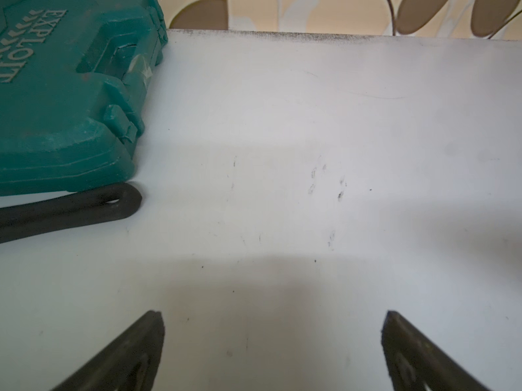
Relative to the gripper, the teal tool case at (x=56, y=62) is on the left.
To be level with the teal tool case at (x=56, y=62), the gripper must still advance 143 millimetres.
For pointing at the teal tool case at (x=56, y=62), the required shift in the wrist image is up.
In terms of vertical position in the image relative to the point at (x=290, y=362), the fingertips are further up.
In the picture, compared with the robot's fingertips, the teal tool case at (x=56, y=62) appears higher.
